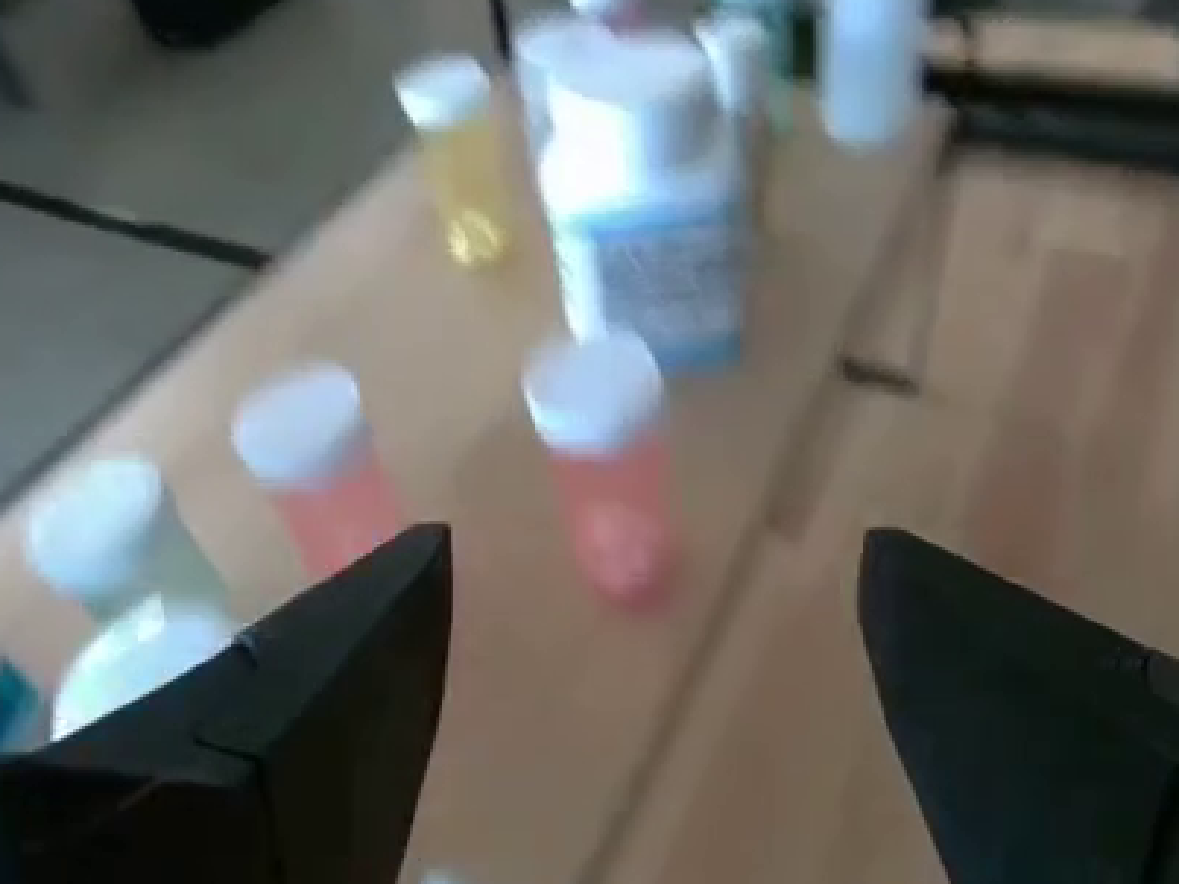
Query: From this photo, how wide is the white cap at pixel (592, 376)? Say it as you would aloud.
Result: Three centimetres.
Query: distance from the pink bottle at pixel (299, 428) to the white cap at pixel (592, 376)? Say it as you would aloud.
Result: Six centimetres.
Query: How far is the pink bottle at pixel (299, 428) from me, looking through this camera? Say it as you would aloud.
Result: Eighteen centimetres.
